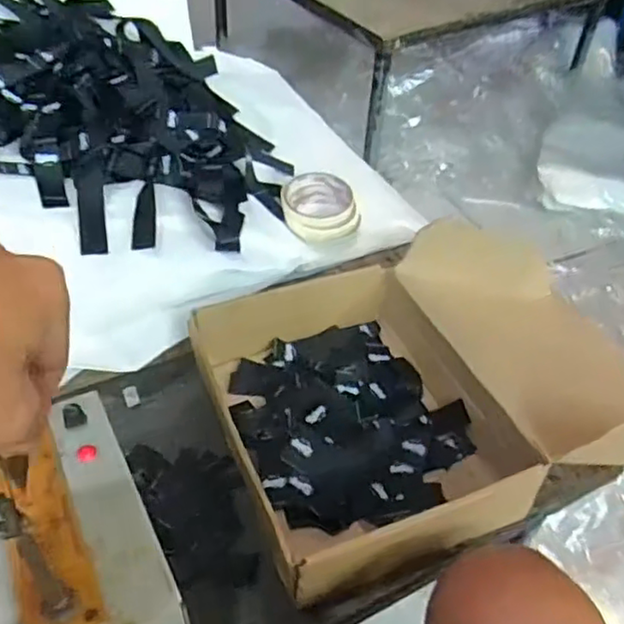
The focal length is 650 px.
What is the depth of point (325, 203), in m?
0.748
